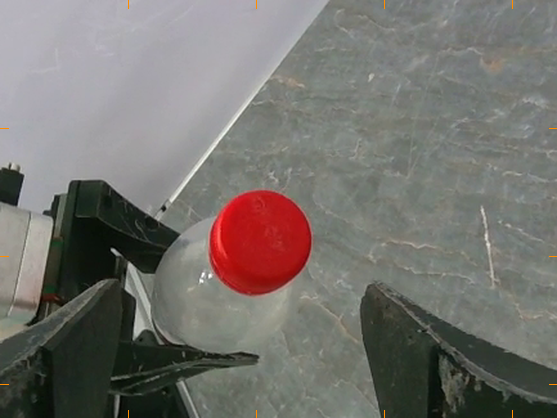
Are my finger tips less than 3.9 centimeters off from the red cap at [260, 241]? Yes
